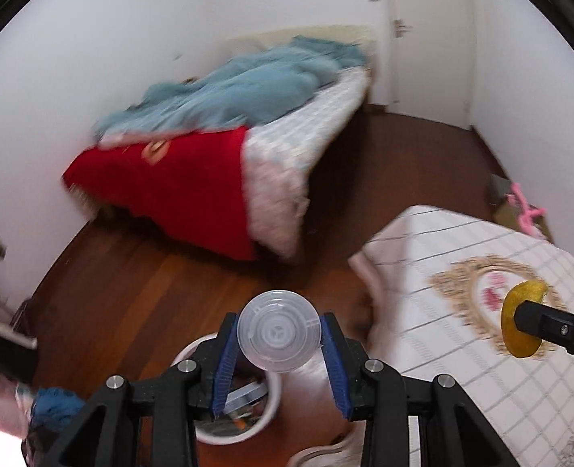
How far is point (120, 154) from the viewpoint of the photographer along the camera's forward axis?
0.880 m

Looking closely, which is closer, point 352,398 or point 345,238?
point 352,398

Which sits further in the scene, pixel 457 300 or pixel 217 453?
pixel 217 453

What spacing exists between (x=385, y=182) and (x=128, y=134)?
1305 millimetres

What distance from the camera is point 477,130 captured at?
1728mm

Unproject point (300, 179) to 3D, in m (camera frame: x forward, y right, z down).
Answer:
(0.638, 0.036, -0.141)

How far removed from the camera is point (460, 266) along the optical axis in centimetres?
37.0

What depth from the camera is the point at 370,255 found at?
0.561 m

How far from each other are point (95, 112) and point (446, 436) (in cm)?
196.5

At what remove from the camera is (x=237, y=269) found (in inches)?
37.96

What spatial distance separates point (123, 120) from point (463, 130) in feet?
9.275

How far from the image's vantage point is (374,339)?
43.3cm

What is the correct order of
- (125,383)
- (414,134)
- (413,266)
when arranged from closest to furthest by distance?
1. (125,383)
2. (413,266)
3. (414,134)

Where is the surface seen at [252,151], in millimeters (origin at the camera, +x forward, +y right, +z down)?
(656, -93, -229)

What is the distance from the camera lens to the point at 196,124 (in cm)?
72.7

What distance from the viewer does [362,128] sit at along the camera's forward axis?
1831mm

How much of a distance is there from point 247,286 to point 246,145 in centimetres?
50.8

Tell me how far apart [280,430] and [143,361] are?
21.56 inches

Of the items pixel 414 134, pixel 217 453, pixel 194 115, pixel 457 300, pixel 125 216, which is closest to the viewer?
pixel 457 300

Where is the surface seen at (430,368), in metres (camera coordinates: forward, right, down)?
(0.262, 0.201, 0.179)

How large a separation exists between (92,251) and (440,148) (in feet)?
8.256

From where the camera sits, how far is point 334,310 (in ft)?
2.616

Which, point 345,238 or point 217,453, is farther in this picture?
point 345,238
